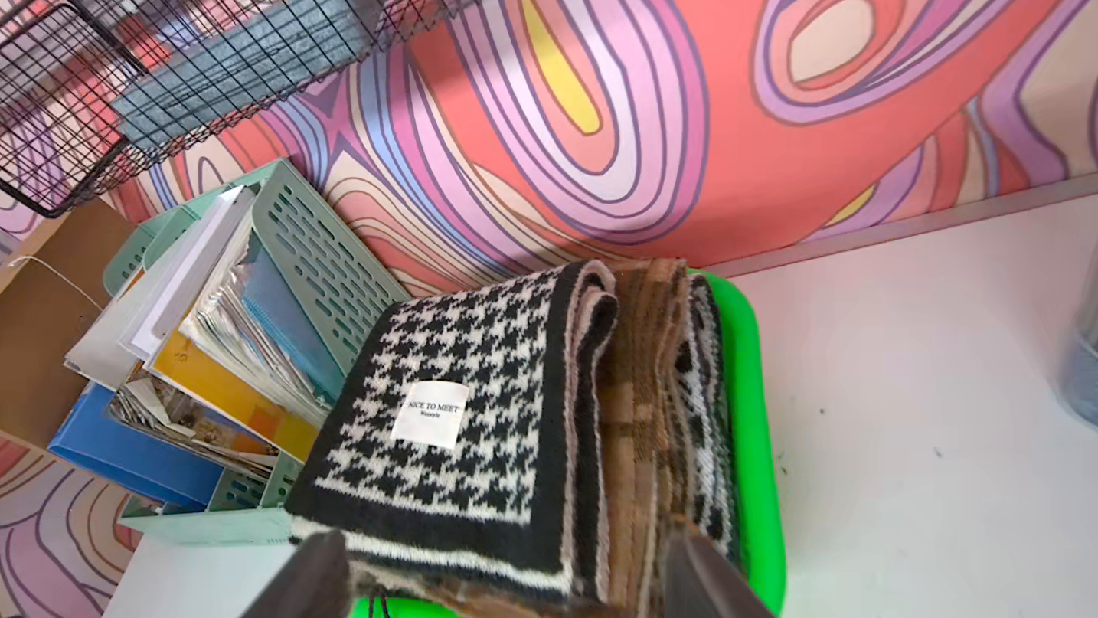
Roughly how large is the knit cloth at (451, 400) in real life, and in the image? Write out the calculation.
Real size: about 17.9 cm
Edges: (446, 579), (455, 294)
Apparent size = sqrt((455 - 446)^2 + (579 - 294)^2) = 285 px
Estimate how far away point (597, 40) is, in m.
0.418
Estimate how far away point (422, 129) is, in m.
0.497
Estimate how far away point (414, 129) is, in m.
0.498
